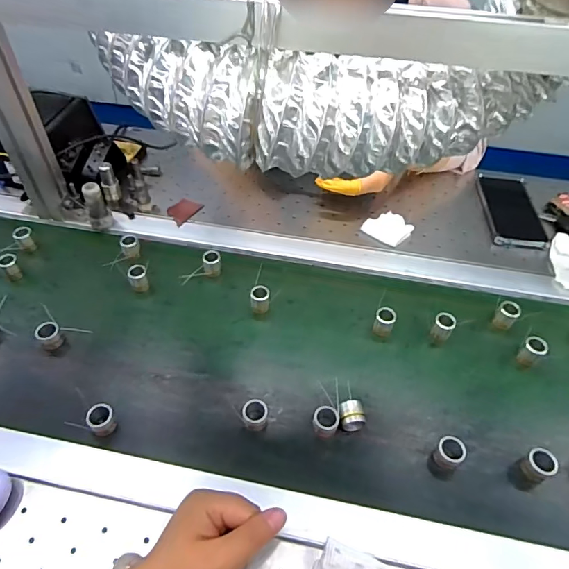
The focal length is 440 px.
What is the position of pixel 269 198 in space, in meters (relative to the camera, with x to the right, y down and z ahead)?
(-0.025, -0.138, 0.698)

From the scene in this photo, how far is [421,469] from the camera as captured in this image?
0.442 meters

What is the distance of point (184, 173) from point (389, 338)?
0.432 m

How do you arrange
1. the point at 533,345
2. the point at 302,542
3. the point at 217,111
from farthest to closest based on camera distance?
the point at 533,345 → the point at 302,542 → the point at 217,111

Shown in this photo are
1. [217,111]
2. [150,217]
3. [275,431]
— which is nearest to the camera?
[217,111]

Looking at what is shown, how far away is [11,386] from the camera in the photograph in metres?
0.485

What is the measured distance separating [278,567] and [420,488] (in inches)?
6.05

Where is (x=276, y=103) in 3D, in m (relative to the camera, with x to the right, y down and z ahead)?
(-0.005, -0.110, 0.263)

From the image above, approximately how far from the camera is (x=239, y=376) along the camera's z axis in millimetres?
501

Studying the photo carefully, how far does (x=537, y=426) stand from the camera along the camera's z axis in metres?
0.482

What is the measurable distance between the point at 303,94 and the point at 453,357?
1.255 feet

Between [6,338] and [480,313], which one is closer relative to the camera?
[6,338]

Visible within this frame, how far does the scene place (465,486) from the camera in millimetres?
438

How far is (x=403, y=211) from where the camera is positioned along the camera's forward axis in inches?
27.16

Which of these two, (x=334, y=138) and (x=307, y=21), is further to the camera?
(x=307, y=21)

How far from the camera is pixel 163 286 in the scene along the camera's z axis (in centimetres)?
57.5

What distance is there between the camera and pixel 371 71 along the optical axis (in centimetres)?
27.7

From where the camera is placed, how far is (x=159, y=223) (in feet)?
2.111

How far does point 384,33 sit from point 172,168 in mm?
398

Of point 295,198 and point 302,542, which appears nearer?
point 302,542

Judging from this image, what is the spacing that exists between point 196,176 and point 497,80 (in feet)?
1.725

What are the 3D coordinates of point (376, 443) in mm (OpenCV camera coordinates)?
(92, 159, 449)

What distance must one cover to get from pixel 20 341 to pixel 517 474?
1.830 ft
